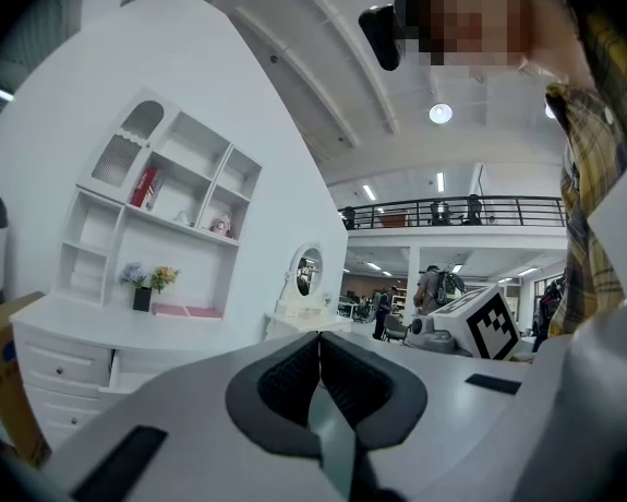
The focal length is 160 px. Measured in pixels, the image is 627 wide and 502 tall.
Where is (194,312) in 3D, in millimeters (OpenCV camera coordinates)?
(-735, 380, 857)

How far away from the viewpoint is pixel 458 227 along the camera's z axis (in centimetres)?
301.0

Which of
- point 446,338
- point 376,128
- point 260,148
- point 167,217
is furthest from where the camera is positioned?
point 376,128

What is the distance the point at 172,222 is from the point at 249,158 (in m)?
0.663

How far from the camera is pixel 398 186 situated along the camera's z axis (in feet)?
17.906

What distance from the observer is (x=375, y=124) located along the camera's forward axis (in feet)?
14.315

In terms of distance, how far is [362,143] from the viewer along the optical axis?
522.7 cm

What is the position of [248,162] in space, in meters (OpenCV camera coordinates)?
(-0.475, -0.646, 1.069)

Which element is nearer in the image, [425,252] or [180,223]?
[180,223]

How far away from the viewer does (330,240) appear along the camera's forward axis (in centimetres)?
228.4

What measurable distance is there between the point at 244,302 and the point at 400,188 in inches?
250.76

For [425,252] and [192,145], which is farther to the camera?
[425,252]

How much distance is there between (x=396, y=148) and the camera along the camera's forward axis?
4.601 metres

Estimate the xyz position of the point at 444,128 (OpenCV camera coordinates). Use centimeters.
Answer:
(401.1, -380.7, 355.1)

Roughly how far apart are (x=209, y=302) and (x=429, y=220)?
4.768m

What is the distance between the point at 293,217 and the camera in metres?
1.692

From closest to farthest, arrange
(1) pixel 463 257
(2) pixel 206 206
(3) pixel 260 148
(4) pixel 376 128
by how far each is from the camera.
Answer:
1. (2) pixel 206 206
2. (3) pixel 260 148
3. (1) pixel 463 257
4. (4) pixel 376 128

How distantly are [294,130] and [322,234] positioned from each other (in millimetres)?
1317

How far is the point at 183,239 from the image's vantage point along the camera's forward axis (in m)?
0.916

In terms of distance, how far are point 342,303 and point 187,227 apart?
580.1cm

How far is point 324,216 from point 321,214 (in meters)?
0.081

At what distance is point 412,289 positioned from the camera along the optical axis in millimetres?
3264

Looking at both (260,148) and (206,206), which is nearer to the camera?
(206,206)
